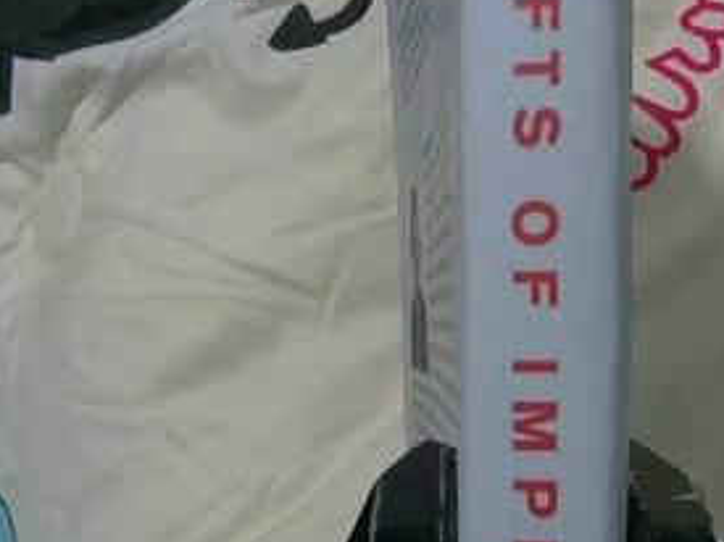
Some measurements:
Is it the surface at [38, 224] or the surface at [533, 424] that's closer to the camera?
[A] the surface at [38, 224]
[B] the surface at [533, 424]
Answer: [B]
i need the depth for the surface at [522, 417]
[A] 2.9 inches
[B] 1.9 inches
Answer: [A]
The surface at [612, 230] or the surface at [72, 485]: which one is nearer the camera?
[A] the surface at [612, 230]
[B] the surface at [72, 485]
Answer: [A]
how far away is the surface at [38, 224] from the surface at [522, 417]
[A] 12.5 inches
[B] 18.9 inches
Answer: [A]
Find the distance between the surface at [98, 193] and the camera.
[A] 8.9 inches
[B] 13.8 inches
[C] 21.6 inches
Answer: [B]
What's the z-distance of the surface at [256, 88] from the camera?
[A] 25.3 inches
[B] 13.3 inches
Answer: [B]
